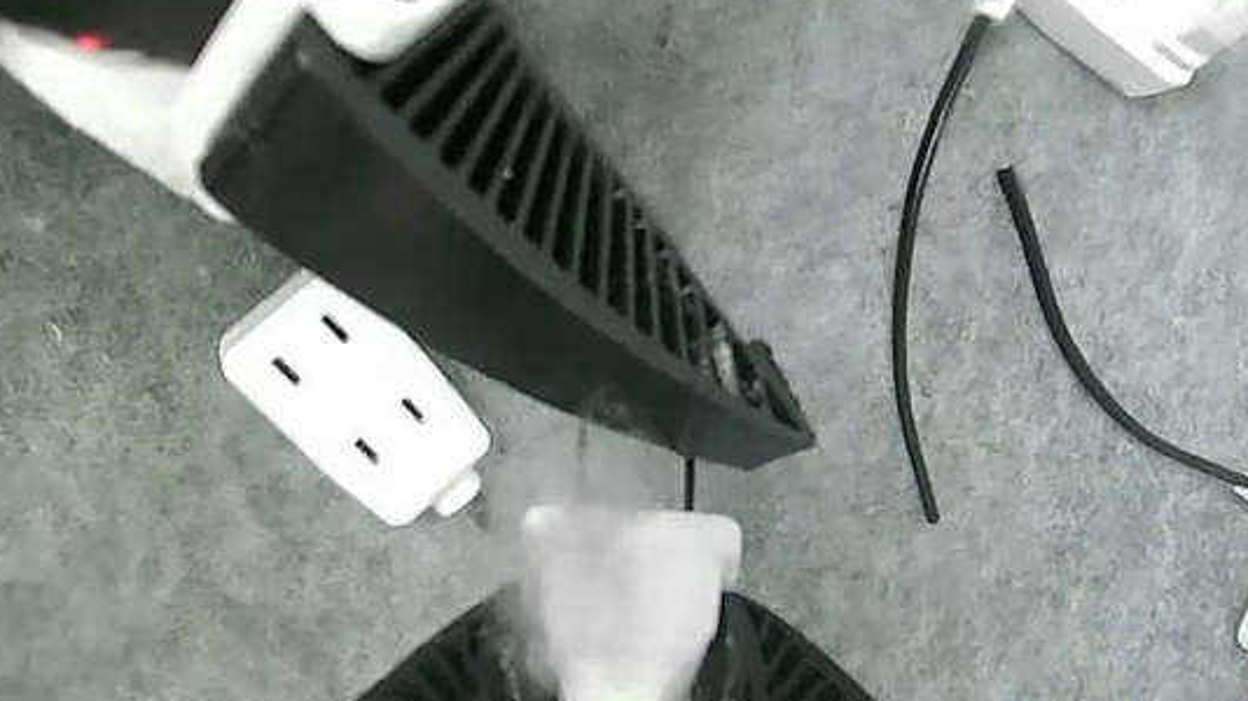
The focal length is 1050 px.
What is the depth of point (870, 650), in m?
0.286
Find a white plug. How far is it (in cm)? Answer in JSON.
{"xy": [622, 573], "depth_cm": 11.7}
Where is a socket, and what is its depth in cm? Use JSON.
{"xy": [354, 396], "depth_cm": 20.6}
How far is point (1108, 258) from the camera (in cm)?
28.9
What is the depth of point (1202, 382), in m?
0.310
